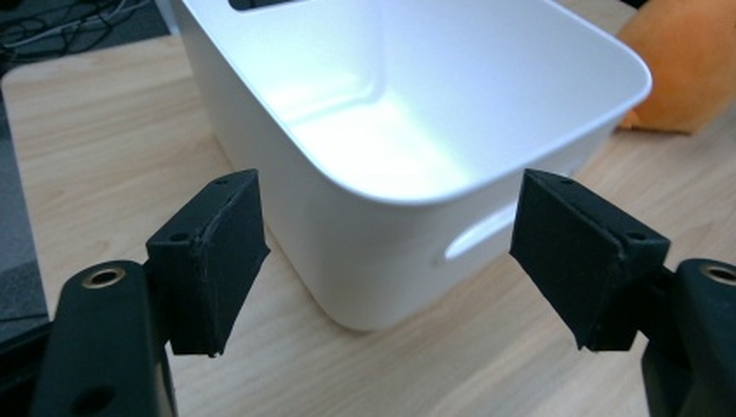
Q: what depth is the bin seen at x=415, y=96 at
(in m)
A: Around 0.357 metres.
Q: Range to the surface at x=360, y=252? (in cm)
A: Estimated at 16.8 centimetres.
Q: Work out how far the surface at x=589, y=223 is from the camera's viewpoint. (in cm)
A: 8.0 centimetres.
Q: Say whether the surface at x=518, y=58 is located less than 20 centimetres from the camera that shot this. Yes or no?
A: no
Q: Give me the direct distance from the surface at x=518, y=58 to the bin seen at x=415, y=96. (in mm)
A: Estimated: 106 millimetres.
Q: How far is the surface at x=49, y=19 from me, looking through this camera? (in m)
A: I'd say 1.492 metres.
